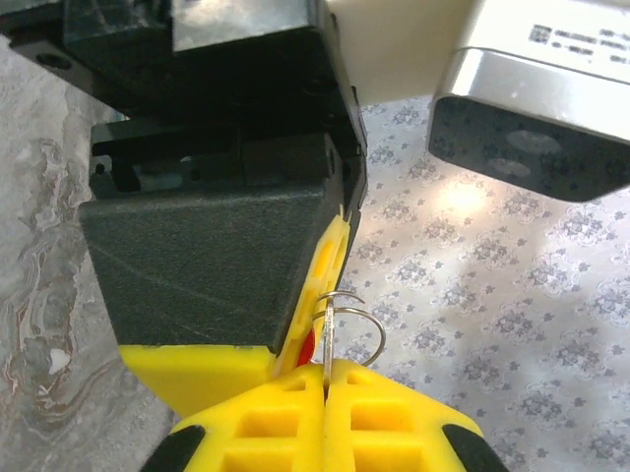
farther object (point x=383, y=413 | point x=465, y=333)	point x=465, y=333
spatial distance point x=157, y=427 to point x=533, y=199 (centimeters)	60.8
greater camera distance (point x=157, y=427, point x=536, y=398)	point x=536, y=398
point x=500, y=455 distance from lens (centimeters)	55.1
point x=533, y=199 z distance from camera (centimeters)	60.3
point x=7, y=142 camera distance (centimeters)	36.3
point x=7, y=142 to point x=500, y=455 straight line (centimeters)	72.0
